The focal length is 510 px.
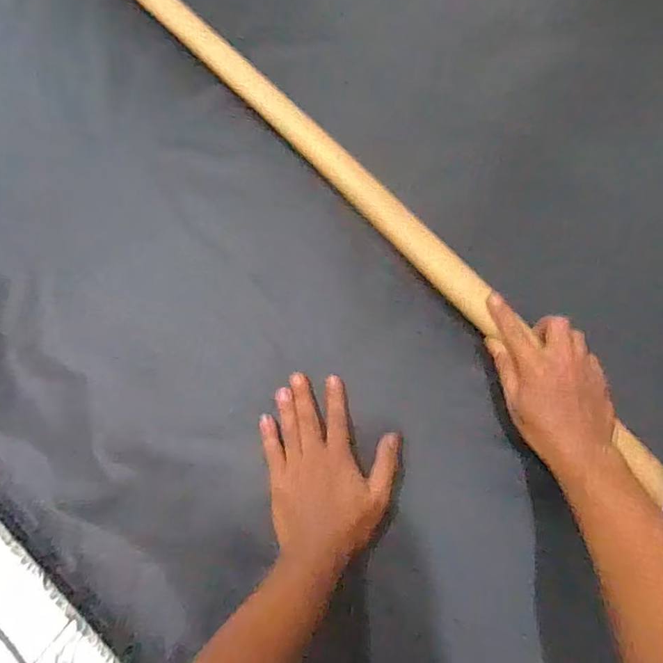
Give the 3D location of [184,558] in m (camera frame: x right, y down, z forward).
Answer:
(-0.134, 0.209, 0.525)

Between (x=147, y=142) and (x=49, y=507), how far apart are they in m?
0.433

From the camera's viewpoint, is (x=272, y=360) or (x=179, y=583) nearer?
(x=179, y=583)

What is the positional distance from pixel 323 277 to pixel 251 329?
101 millimetres

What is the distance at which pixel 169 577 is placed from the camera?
0.518 meters

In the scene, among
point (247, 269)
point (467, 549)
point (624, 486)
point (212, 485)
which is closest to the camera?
point (624, 486)

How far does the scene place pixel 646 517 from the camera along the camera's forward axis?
34.5 cm

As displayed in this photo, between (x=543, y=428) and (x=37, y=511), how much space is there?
47.2cm

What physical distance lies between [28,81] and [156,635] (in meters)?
0.715

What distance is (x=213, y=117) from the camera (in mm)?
652

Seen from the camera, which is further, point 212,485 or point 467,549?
point 212,485

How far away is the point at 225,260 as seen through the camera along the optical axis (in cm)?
61.8

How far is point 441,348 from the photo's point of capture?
52.9cm

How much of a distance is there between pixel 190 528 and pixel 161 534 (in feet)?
0.085

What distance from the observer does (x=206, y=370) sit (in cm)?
59.5

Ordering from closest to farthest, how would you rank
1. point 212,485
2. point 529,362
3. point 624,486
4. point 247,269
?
point 624,486
point 529,362
point 212,485
point 247,269

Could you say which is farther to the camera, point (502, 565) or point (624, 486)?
point (502, 565)

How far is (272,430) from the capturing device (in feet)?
1.742

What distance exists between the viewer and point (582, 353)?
1.476 ft

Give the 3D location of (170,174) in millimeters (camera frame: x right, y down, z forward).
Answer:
(-199, -201, 656)

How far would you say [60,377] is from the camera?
0.587 m

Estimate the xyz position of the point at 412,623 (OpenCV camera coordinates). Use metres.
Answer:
(0.078, 0.264, 0.492)

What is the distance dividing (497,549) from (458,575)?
0.145 feet
